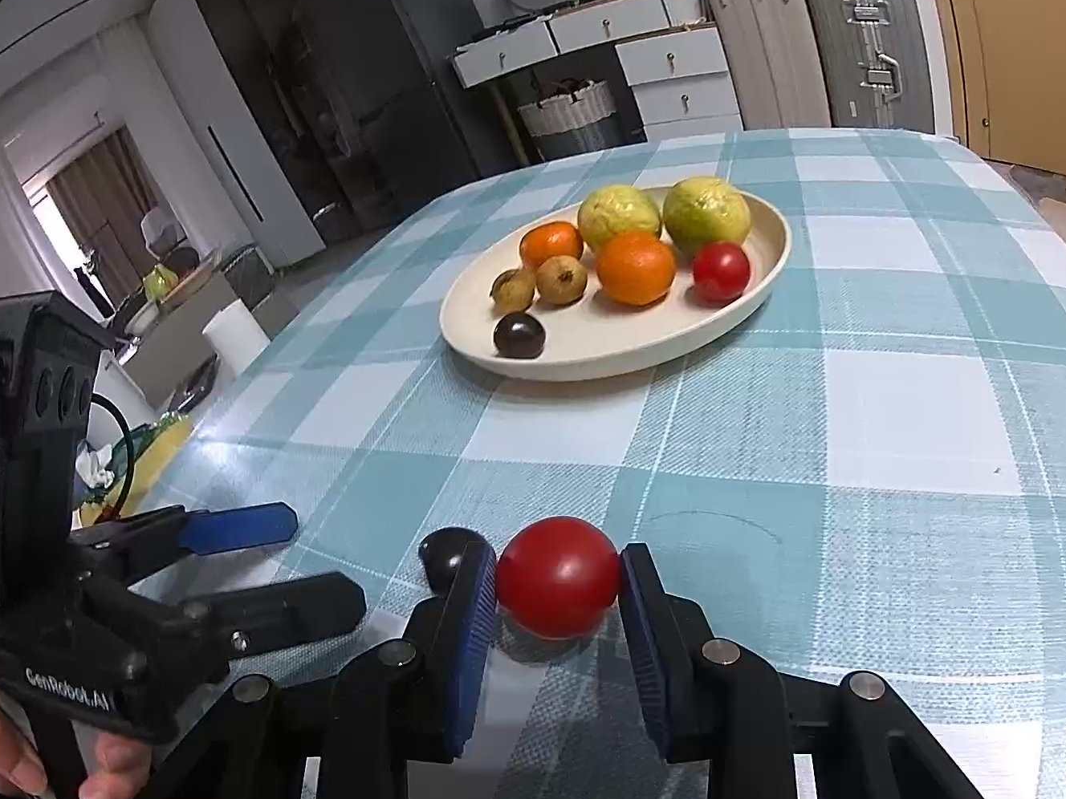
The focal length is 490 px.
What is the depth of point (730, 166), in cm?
37.7
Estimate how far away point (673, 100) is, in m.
1.333
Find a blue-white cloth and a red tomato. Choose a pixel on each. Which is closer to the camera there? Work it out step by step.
Blue-white cloth: pixel (917, 474), depth: about 13.4 cm
Red tomato: pixel (561, 568), depth: about 11.4 cm
Depths: 11.4 < 13.4
Closer: red tomato
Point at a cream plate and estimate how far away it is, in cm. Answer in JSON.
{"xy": [596, 336], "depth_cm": 24.3}
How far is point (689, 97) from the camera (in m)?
1.298
